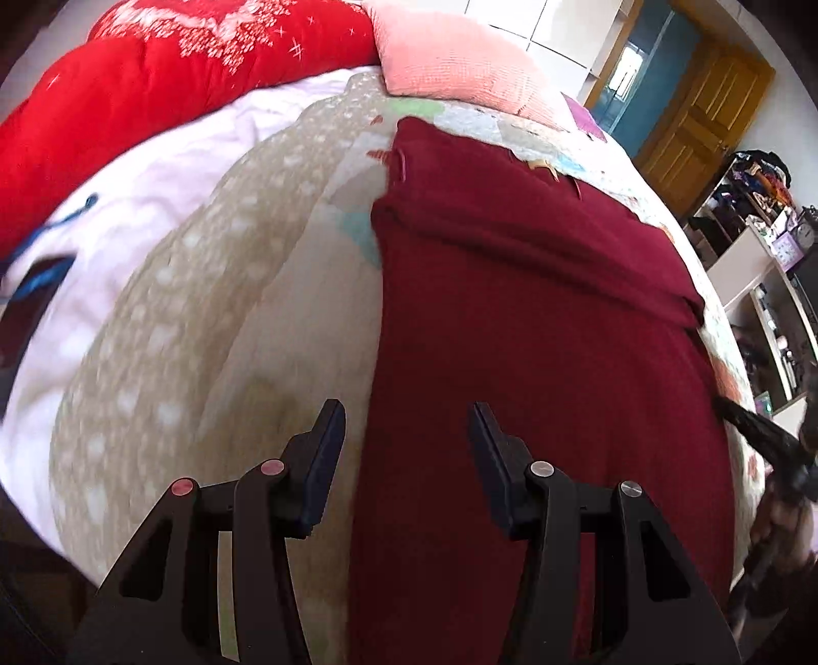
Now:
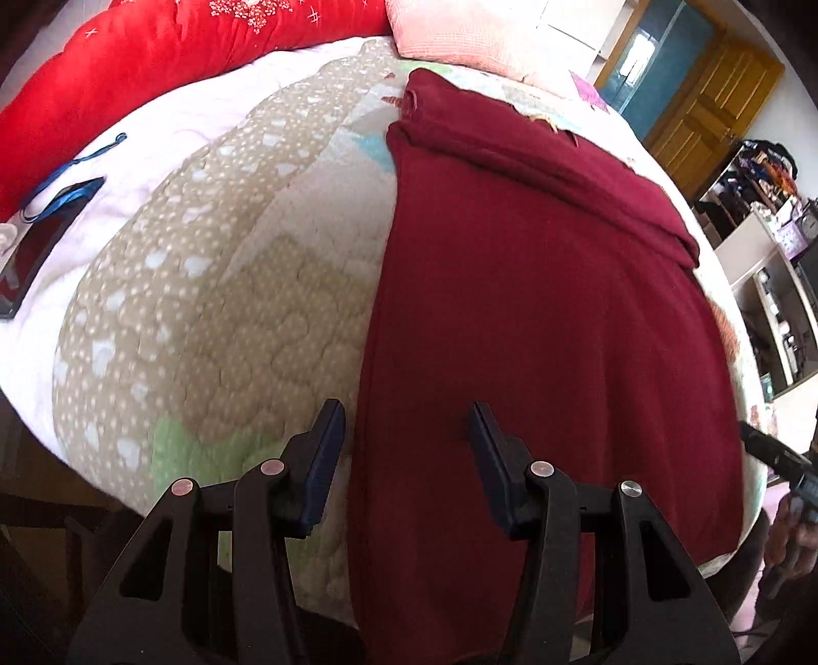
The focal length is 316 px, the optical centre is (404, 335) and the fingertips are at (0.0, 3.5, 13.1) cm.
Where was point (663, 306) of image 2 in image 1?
[666, 379]
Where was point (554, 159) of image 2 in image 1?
[557, 230]
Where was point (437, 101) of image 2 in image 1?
[427, 160]
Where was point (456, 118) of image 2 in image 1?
[448, 185]
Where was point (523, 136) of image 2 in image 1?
[522, 199]
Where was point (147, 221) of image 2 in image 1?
[114, 341]
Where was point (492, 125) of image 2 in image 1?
[487, 187]
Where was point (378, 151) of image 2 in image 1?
[361, 236]
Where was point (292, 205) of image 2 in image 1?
[265, 332]
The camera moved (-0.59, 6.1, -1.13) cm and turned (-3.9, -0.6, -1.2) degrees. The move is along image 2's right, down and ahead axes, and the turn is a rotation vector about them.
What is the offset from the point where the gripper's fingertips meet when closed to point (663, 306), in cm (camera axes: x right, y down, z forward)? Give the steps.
In image 1: (666, 379)
Lens distortion: too large to triangulate
Depth ≈ 19.2 cm
Right of the camera ≈ 21.1 cm
Down from the camera ≈ -2.4 cm
Offset = (right, down, depth) - fingertips = (21.1, -2.4, 19.2) - (0.0, 3.5, 13.1) = (21.1, -5.9, 6.1) cm
Between the fingers? no
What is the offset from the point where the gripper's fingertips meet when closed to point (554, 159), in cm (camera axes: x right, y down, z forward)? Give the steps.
In image 1: (557, 230)
Lens distortion: too large to triangulate
Depth ≈ 22.9 cm
Right of the camera ≈ 13.5 cm
Down from the camera ≈ -15.8 cm
Offset = (right, down, depth) - fingertips = (13.5, -15.8, 22.9) - (0.0, 3.5, 13.1) = (13.5, -19.3, 9.8) cm
Between the fingers? no
